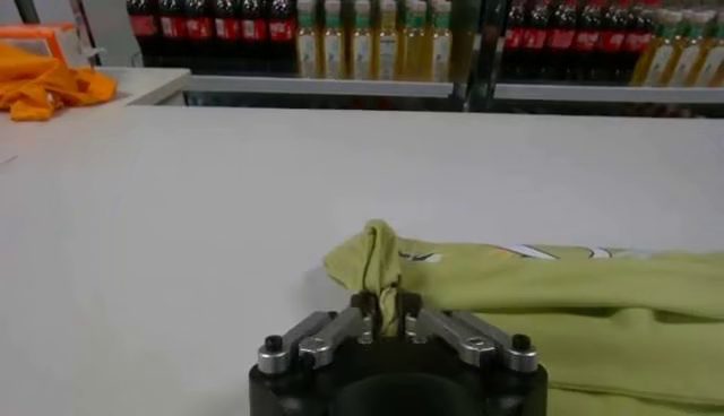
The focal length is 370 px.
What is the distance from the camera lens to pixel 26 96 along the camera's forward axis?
0.495 metres

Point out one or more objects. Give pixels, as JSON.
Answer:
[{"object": "green fabric", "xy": [381, 262]}]
